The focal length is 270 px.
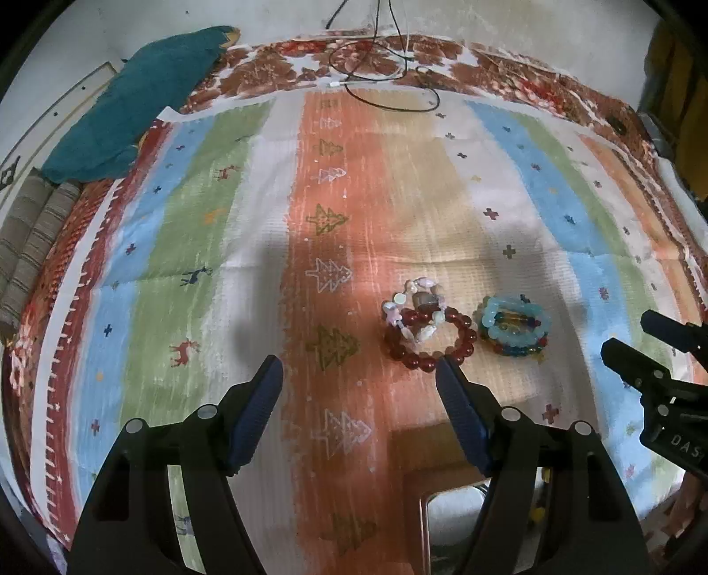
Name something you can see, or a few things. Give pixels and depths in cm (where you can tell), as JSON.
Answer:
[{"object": "black cable", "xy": [390, 95]}, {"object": "pale pink-white bracelet", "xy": [414, 305]}, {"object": "red bead bracelet", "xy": [432, 339]}, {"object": "teal cloth", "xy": [141, 97]}, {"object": "striped cloth", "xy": [213, 248], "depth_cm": 25.6}]

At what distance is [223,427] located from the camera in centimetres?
6.8

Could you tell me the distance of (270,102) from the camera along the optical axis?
405mm

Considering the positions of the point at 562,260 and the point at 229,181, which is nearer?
the point at 562,260

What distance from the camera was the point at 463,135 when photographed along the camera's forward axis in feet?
1.19

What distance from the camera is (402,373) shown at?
0.673 feet

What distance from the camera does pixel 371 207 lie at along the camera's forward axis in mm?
283

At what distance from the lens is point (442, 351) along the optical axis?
0.21 m

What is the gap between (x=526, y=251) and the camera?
0.26 meters

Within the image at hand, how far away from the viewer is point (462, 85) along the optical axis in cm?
47.2

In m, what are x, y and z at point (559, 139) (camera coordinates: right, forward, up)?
(0.445, 0.409, 0.339)

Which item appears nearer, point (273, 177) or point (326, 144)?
point (273, 177)

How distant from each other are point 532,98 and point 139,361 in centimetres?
96.6

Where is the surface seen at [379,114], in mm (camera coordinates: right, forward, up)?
(33, 376, 290)

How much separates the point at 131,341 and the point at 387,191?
1.081 feet

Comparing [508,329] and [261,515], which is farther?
[508,329]

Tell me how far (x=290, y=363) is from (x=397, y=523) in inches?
6.05

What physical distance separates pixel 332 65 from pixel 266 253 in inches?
21.37
